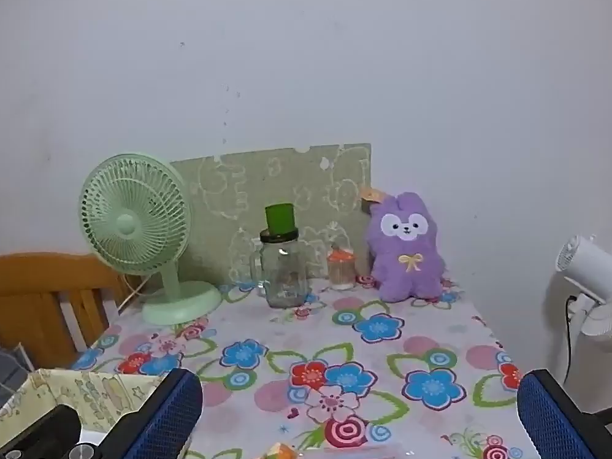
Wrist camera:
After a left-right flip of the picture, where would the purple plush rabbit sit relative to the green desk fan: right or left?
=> left
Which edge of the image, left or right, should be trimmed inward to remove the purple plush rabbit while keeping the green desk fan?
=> right
